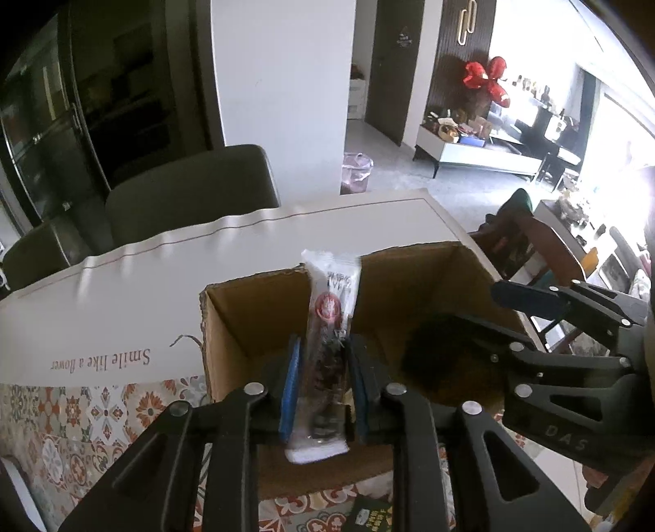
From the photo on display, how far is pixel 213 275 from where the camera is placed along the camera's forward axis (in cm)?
36.4

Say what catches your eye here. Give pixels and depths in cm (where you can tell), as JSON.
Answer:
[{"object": "patterned cloth", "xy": [82, 417]}, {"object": "open cardboard box", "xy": [229, 327], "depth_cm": 21.0}]

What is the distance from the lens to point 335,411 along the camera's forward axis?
104mm

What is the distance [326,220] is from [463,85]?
2427mm

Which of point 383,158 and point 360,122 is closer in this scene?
point 383,158

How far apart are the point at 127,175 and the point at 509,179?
3.638 metres

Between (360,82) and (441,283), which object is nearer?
(441,283)

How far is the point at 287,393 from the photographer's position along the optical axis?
78 millimetres

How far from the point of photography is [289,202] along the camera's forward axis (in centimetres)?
136.9

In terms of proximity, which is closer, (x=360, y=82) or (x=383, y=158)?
(x=383, y=158)

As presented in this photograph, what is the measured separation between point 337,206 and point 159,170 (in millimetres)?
370

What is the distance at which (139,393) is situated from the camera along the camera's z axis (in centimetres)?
24.2

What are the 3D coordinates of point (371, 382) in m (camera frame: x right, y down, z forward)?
(0.016, 0.036, 0.081)

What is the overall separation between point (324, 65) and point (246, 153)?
2.603ft

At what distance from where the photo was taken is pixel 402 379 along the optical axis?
25.5 centimetres

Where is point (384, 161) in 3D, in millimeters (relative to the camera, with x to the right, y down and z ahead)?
(562, -1097, 2144)

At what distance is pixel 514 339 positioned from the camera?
0.288ft

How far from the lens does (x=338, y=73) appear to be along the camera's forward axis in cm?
85.4
